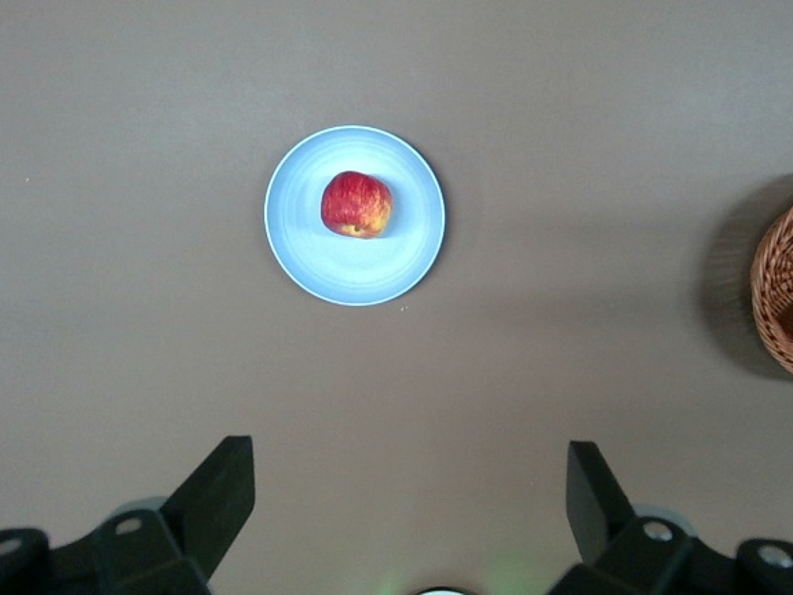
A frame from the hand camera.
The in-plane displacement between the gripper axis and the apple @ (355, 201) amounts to 7.8 cm to the left and 9.7 cm up.
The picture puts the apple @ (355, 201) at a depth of 52.5 cm.
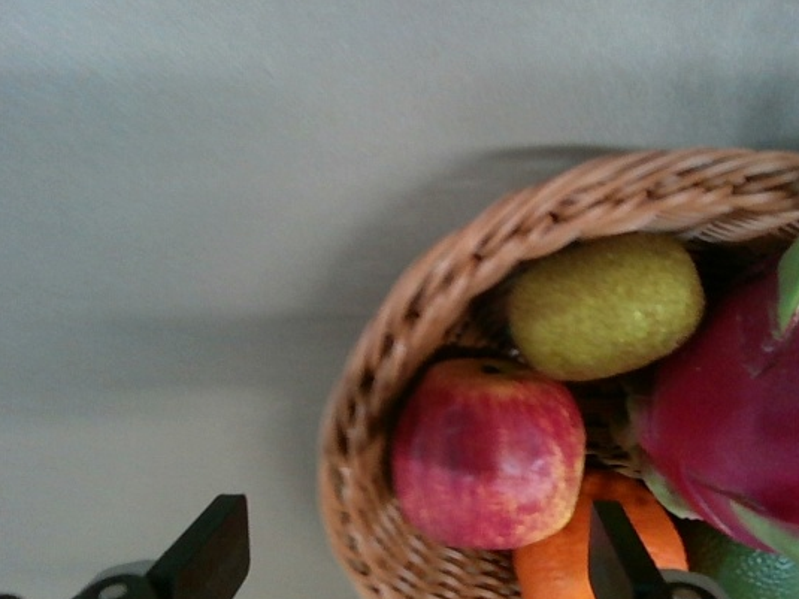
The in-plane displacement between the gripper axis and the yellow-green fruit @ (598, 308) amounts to 5.5 cm to the right and 6.2 cm up.
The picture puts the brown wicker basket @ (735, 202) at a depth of 17.5 cm.
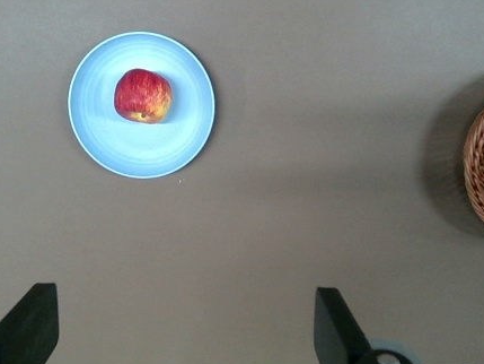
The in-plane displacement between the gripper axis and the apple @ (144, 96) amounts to 7.5 cm to the left and 9.1 cm up.
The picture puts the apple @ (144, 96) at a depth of 53.3 cm.
